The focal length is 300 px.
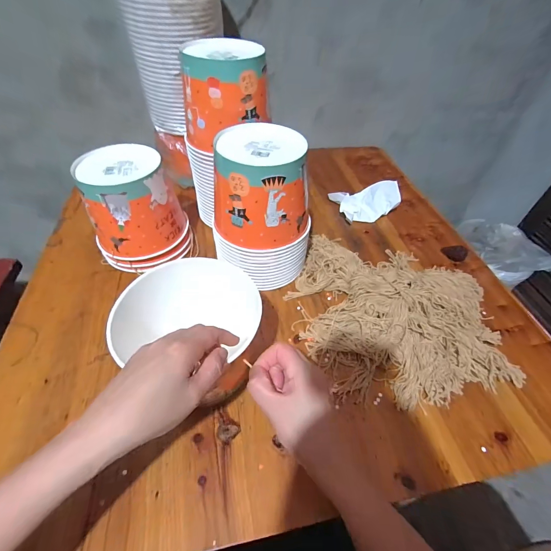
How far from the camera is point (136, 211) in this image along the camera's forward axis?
1.557 feet

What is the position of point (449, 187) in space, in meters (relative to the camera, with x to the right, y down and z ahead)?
(0.728, -0.365, 1.204)

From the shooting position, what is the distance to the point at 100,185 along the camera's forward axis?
44.5 cm

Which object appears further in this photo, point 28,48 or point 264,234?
point 28,48

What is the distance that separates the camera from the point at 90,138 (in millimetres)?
796

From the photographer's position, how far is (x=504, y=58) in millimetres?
816

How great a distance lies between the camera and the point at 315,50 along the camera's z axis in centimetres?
74.2

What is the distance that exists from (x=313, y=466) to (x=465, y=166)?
128.8cm

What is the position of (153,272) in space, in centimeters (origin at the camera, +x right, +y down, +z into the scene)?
(-15.3, -0.4, 37.9)

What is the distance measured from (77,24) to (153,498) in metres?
0.889

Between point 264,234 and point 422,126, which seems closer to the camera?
point 264,234

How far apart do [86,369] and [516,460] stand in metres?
0.593

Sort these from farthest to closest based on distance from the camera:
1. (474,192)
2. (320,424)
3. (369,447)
(474,192), (369,447), (320,424)

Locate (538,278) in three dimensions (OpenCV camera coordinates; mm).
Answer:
(1217, 16, 1316)

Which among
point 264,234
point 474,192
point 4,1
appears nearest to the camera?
point 264,234

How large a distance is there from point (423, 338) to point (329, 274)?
0.192m

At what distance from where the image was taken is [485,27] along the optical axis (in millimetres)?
721

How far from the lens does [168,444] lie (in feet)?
1.221

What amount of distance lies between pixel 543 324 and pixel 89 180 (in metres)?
1.790

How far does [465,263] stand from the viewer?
0.593m

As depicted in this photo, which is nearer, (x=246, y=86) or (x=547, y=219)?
(x=246, y=86)

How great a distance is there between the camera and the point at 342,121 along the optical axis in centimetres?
86.9

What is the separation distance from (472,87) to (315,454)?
3.588 ft
